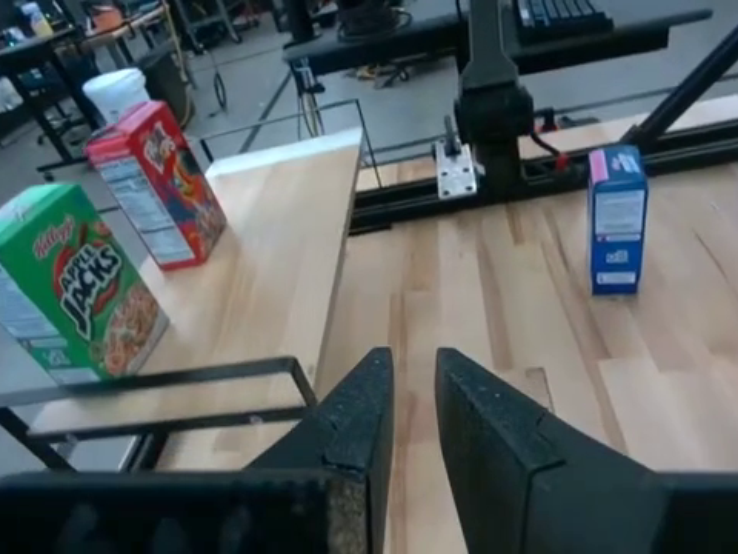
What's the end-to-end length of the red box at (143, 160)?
12.6 cm
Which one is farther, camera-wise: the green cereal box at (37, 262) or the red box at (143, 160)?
the red box
